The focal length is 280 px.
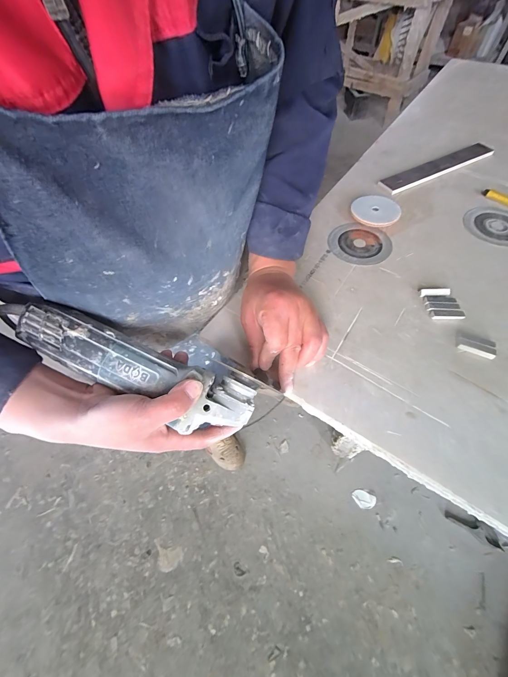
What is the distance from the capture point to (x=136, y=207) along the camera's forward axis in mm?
212

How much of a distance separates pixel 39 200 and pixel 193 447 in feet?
0.81

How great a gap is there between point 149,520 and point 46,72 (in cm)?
122.6

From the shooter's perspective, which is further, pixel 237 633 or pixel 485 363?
pixel 237 633

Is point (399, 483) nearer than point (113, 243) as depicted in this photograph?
No

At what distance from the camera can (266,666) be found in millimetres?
810

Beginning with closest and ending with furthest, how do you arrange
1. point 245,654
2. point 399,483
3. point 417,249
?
point 417,249 < point 245,654 < point 399,483

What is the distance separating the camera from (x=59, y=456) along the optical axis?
1165 mm

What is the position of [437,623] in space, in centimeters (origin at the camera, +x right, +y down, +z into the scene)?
(54.3, 84.4, 83.7)

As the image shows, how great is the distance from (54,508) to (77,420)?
117.5 centimetres

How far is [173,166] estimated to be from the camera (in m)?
0.19

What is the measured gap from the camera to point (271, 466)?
43.12 inches

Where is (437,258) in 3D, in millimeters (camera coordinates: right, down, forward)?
(280, -122, 430)

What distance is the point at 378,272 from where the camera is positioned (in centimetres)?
42.2

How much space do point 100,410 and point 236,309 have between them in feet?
0.69

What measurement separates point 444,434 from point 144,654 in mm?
1130

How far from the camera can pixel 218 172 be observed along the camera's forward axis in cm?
22.0

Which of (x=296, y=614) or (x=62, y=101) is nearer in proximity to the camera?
(x=62, y=101)

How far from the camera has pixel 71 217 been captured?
18.2 centimetres

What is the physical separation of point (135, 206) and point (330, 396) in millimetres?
264

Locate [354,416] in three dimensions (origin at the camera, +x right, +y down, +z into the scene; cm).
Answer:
(11.1, 8.5, 31.0)

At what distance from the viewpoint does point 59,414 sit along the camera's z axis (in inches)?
10.06

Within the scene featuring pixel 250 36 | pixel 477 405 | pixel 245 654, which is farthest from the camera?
pixel 245 654
